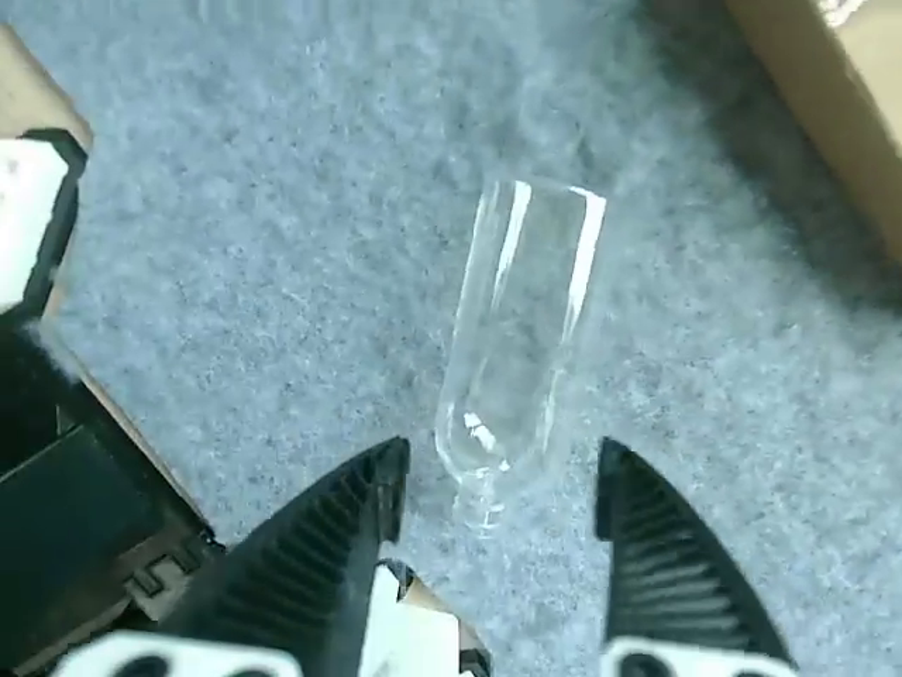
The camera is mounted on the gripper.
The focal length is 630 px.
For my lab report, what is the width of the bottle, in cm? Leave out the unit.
4.2
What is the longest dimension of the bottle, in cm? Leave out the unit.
12.3
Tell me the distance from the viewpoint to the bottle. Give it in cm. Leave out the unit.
20.0
